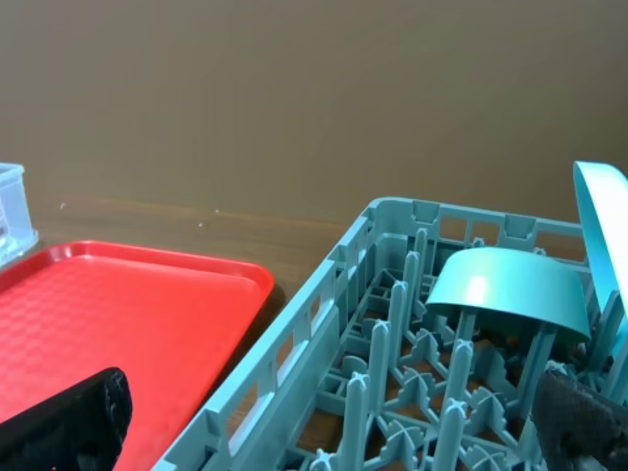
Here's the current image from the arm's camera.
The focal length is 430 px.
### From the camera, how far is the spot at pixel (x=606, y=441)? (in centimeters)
Approximately 6.9cm

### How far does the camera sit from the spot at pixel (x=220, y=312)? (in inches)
Approximately 17.3in

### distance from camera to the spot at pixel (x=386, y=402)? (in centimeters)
Approximately 31.2cm

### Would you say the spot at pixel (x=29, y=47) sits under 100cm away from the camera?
Yes

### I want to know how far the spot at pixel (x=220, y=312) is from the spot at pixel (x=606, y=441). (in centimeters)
Approximately 39.9cm

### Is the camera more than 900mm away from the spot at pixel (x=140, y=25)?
No

